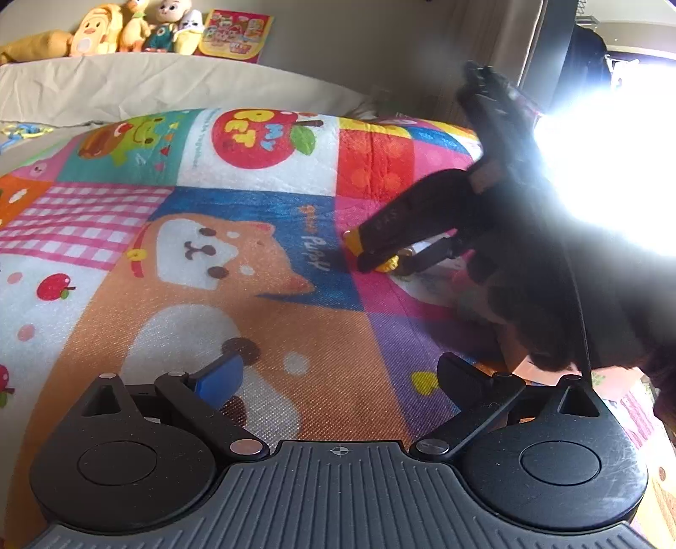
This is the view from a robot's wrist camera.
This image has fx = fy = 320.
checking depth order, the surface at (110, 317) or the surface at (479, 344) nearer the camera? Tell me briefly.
Should be the surface at (110, 317).

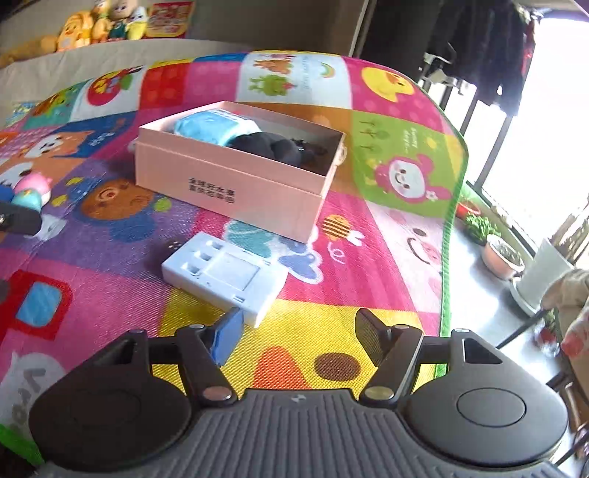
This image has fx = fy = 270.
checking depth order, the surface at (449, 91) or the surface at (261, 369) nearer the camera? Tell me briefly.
Should be the surface at (261, 369).

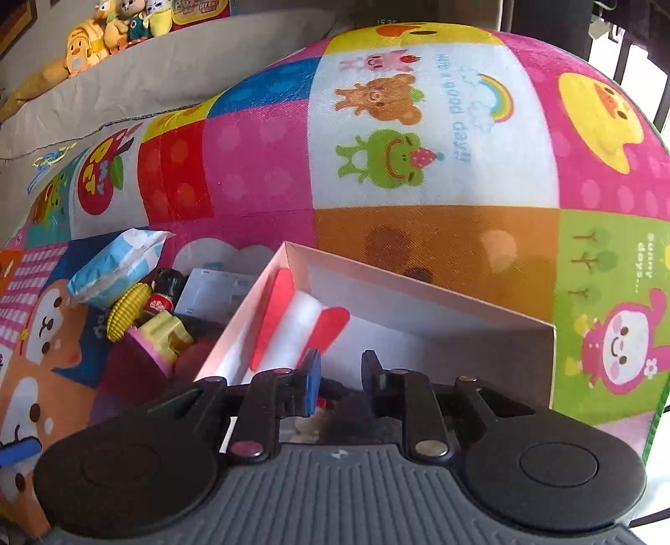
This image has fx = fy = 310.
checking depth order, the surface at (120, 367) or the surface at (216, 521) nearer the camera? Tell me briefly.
Should be the surface at (216, 521).

